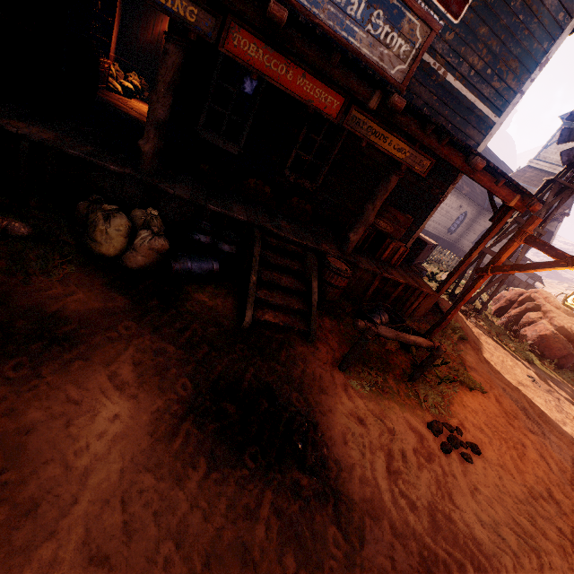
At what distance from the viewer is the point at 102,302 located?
344cm

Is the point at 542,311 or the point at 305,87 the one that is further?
the point at 542,311

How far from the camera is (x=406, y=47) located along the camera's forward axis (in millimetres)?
4129

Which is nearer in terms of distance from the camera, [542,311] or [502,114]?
[502,114]

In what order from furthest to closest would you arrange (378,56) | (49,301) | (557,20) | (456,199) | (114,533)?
(456,199), (557,20), (378,56), (49,301), (114,533)

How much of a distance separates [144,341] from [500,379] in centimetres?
840

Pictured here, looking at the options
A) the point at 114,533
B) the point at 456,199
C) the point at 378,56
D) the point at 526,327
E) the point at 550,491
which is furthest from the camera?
the point at 456,199

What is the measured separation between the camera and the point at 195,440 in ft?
8.61

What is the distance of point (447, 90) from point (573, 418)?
8.85 meters

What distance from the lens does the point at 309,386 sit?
3.92 meters

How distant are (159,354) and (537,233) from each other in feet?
42.0

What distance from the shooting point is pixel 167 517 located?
82.7 inches

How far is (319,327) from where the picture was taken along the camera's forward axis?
532 centimetres

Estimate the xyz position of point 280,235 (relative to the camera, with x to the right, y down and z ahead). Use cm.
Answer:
(-13, -97, 539)

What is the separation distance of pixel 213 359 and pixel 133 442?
4.16ft

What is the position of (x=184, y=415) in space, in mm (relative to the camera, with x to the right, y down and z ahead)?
(-996, 1248, 2783)

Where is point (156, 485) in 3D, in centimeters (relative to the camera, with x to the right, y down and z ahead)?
(-101, 154, 222)

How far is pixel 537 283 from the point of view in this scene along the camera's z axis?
5409 cm

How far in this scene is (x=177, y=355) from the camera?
130 inches

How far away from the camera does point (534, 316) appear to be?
38.2 feet

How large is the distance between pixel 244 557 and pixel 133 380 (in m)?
1.76

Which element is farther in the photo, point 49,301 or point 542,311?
point 542,311

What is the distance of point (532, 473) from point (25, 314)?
7.33m
